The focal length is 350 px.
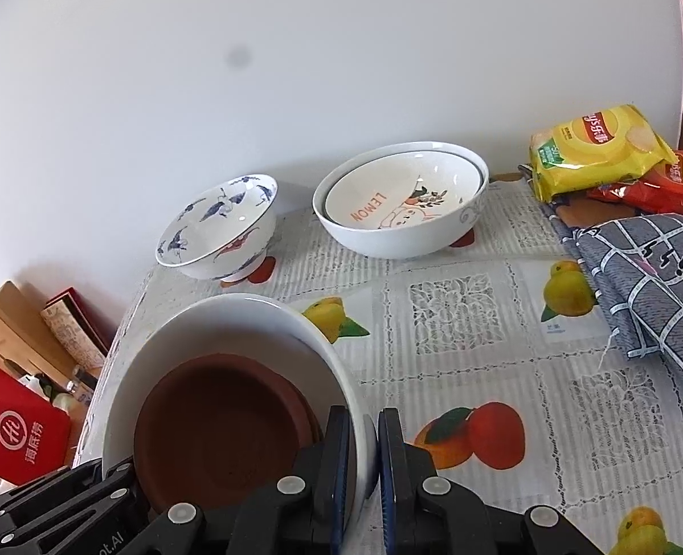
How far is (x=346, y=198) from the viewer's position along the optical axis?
431mm

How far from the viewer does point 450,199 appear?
40.2cm

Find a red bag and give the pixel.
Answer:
(15,435)

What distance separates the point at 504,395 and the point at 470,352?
48 mm

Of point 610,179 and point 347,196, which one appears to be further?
point 347,196

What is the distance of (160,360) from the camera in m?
0.140

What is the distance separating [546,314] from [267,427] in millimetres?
262

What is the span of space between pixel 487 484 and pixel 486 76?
18.16 inches

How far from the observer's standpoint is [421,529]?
0.061 metres

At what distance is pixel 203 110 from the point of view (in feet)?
1.426

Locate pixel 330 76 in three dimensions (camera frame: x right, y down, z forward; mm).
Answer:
(-18, -264, 406)

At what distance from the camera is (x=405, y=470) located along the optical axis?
0.254 feet

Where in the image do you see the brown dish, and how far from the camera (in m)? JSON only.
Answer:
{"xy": [220, 429], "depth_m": 0.127}

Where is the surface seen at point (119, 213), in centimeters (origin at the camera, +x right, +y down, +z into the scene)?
(-40.0, -13.0, 54.0)

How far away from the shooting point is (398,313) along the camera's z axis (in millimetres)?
325

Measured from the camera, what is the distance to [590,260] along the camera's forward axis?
0.264m

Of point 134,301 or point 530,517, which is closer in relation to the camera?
point 530,517

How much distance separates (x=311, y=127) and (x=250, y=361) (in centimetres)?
40.8

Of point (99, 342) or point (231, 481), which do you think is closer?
point (231, 481)
